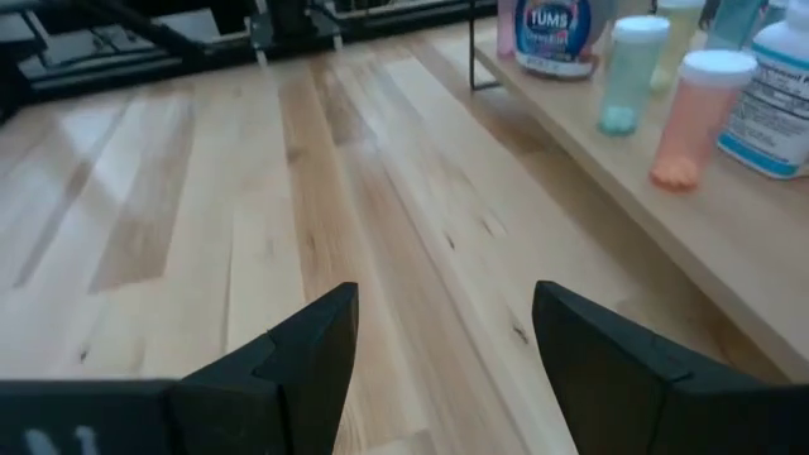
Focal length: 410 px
Prompt: Give the horizontal offset in the image from the fingertips to the white supplement bottle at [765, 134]. (Unit: cm) Round it. Just the number. Use signs: + is left.
Response: -17

Prompt: To aim straight at the white supplement bottle, how far up or down in the end effector's frame should the gripper travel in cm? Round it. Just the number. Use signs: + is up.
Response: 3

Prompt: I need the approach-axis distance from the fingertips to the white supplement bottle. (Unit: cm) Round it. Just the number.
Response: 11

